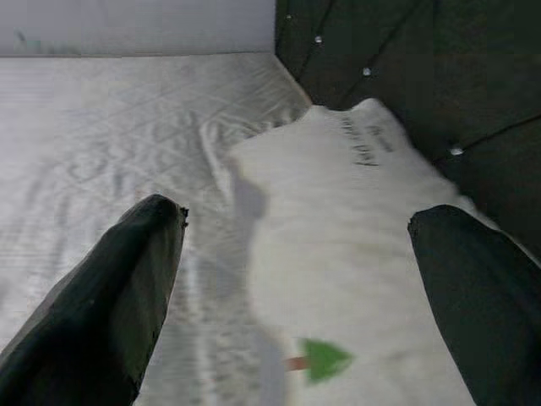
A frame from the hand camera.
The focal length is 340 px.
Operator: Which object, point column 414, row 168 or point column 454, row 227, has more distance to the camera?
Robot: Of point column 414, row 168 and point column 454, row 227, the one with the larger depth is point column 414, row 168.
Operator: Depth reading at point column 236, row 190?
Robot: Point column 236, row 190 appears at a camera distance of 21.1in.
Operator: Give the depth of point column 450, row 35 relative to the camera.
Robot: Looking through the camera, point column 450, row 35 is about 18.4in away.
